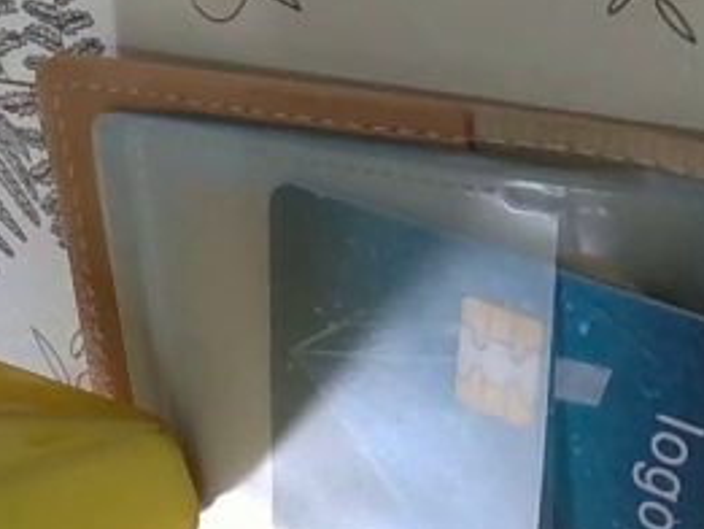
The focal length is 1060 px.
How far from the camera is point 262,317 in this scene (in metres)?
0.12

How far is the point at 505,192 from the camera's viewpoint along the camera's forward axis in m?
0.09

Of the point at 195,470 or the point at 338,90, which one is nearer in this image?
the point at 338,90

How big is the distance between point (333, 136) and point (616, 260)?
34mm

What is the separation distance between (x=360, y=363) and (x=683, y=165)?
4.3 centimetres

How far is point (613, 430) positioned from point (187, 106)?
0.06 meters

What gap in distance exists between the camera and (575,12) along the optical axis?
0.295ft

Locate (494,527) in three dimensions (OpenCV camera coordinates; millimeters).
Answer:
(14, 27, 105)

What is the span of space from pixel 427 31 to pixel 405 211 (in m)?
0.02

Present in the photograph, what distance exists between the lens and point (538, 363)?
0.10 m

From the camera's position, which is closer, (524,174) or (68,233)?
(524,174)

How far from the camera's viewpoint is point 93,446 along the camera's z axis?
11.7cm

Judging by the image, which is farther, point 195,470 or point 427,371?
point 195,470

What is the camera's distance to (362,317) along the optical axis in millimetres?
111

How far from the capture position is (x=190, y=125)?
0.12m

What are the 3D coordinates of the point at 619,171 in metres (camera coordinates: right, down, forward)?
(0.023, -0.008, 0.088)

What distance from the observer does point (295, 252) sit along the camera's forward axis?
4.52 inches

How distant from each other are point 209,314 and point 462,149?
4.4 cm

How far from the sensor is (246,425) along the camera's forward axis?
0.13 m

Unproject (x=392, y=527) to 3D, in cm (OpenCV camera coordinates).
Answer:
(0.5, 3.0, 11.8)
